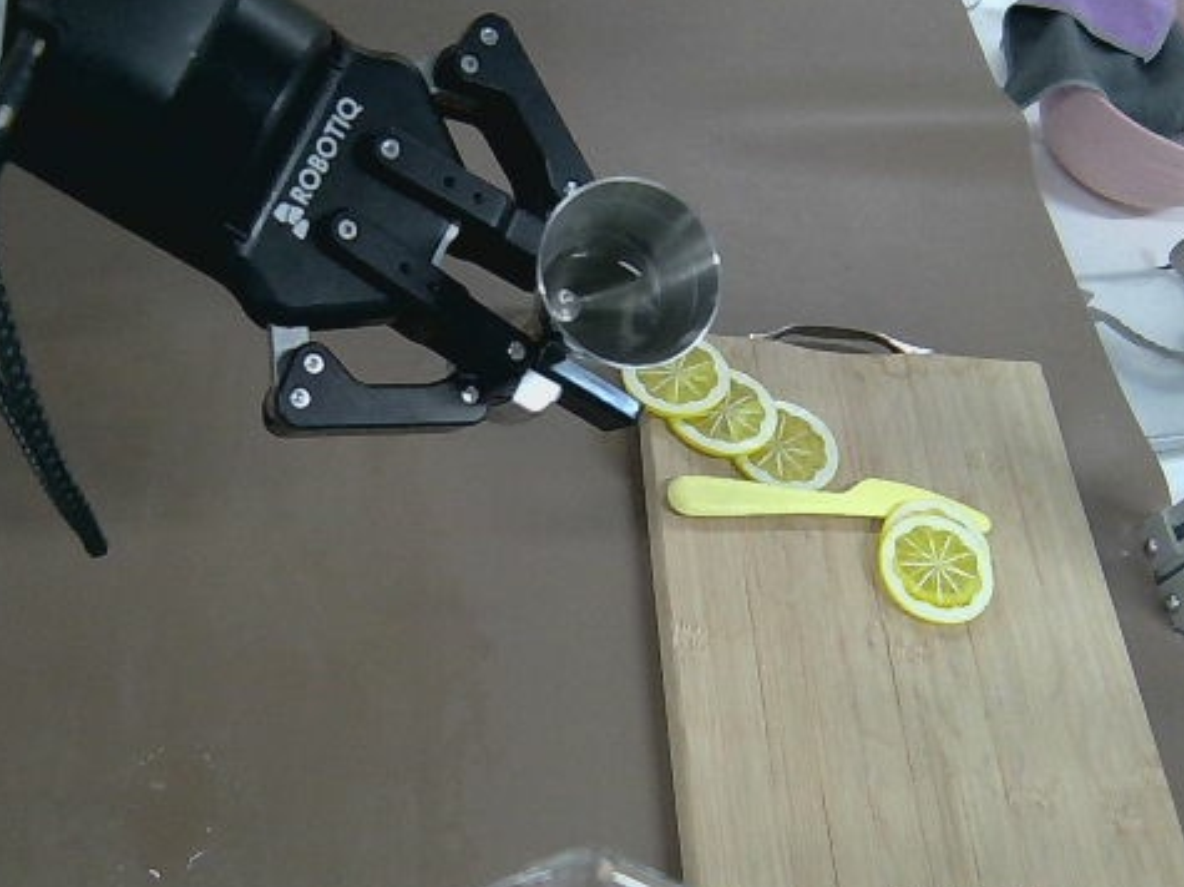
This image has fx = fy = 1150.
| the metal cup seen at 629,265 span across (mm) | 51 |
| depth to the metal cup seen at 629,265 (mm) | 328 |
